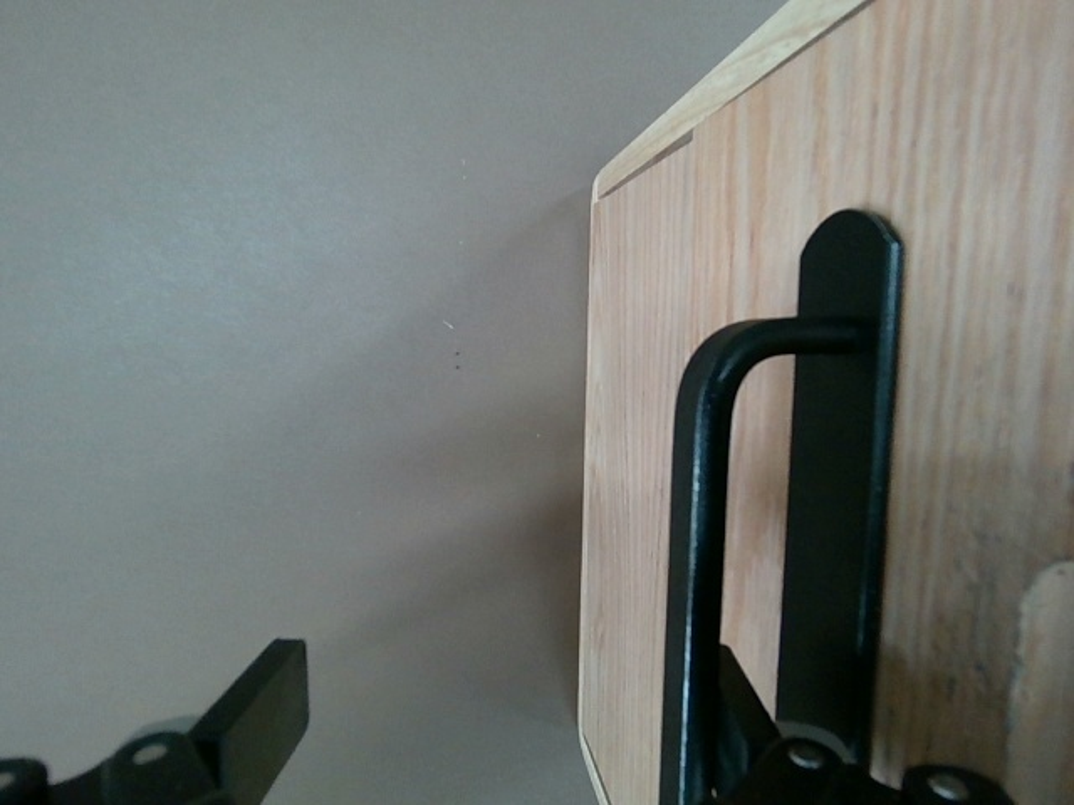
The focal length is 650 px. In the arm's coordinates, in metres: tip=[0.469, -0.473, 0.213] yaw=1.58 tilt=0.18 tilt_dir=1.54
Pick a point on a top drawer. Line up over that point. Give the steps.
Top drawer: at (638, 503)
Going straight down, the gripper lands at: (453, 442)
Offset right in the image ≈ 0.073 m
Offset up in the image ≈ -0.007 m
Image right, in the arm's axes = (cos(yaw), sin(yaw)) = (cos(1.58), sin(1.58)) = (-0.009, 1.000)
Image up, in the arm's axes = (-sin(yaw), cos(yaw)) = (-1.000, -0.009)
Move = offset right × image right + offset up × image up = 0.073 × (-0.009, 1.000) + (-0.007) × (-1.000, -0.009) = (0.006, 0.073) m
Goal = tip + move = (0.469, -0.473) + (0.006, 0.073) = (0.475, -0.400) m
Length of the move = √(0.006² + 0.073²) = 0.073 m
Lined up to begin with (within 0.02 m)? 0.073 ≥ 0.02, so no
